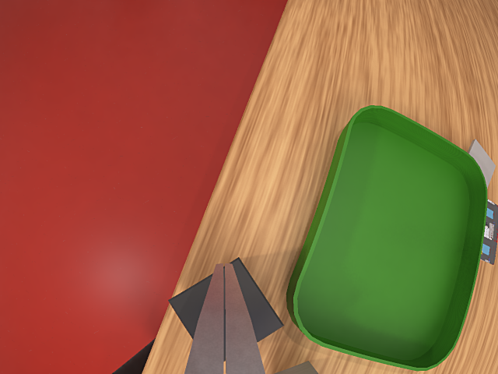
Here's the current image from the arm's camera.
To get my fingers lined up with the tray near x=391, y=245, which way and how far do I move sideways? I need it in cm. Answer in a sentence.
Seen from the wrist camera, the tray near x=391, y=245 is offset from the fingertips by 18 cm to the right.

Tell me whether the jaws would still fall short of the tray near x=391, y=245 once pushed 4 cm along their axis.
yep

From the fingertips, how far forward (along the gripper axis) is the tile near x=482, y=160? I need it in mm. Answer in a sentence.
Along the tool axis, the tile near x=482, y=160 sits beyond the tool tip by 133 mm.

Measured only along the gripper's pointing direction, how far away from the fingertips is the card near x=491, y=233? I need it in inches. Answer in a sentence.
Depth-wise, along the approach, the card near x=491, y=233 lies in front of the fingers by 3 in.

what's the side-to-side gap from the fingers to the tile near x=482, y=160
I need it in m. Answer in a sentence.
Compared with the fingertips, the tile near x=482, y=160 sits off to the side by 0.37 m to the right.

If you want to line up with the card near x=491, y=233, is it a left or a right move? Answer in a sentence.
For alignment with the card near x=491, y=233, the direction of travel is right.

